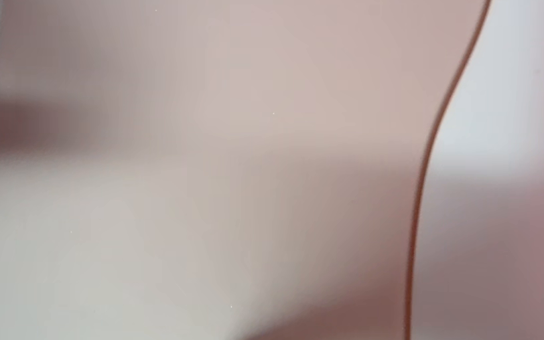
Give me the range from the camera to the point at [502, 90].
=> About 79 mm.
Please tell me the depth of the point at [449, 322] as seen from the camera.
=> Close to 85 mm.
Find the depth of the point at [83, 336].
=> 126 mm.
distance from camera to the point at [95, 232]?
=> Estimated at 125 mm.
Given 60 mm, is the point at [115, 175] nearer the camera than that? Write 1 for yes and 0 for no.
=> 0
